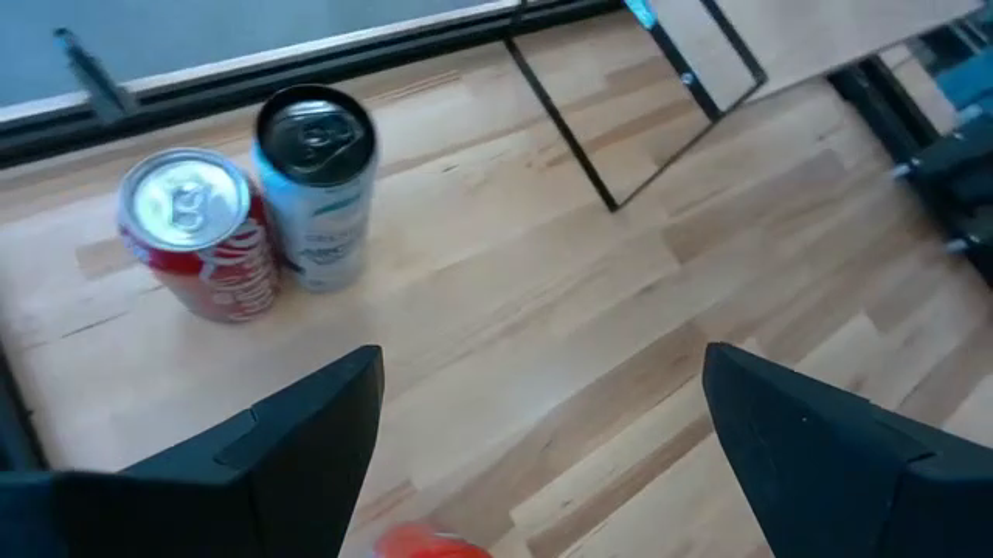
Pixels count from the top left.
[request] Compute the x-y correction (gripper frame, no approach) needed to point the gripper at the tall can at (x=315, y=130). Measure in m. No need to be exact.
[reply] 0.10 to the left and 0.04 up
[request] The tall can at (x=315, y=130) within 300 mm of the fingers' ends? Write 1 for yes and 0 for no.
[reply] 1
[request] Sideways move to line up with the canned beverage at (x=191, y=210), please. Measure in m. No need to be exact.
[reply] 0.16 to the left
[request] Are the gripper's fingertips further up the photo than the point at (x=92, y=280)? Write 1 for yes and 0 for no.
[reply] 0
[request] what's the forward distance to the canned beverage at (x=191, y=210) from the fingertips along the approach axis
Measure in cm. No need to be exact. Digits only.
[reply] 13
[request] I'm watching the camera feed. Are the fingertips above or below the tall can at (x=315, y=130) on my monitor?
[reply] below
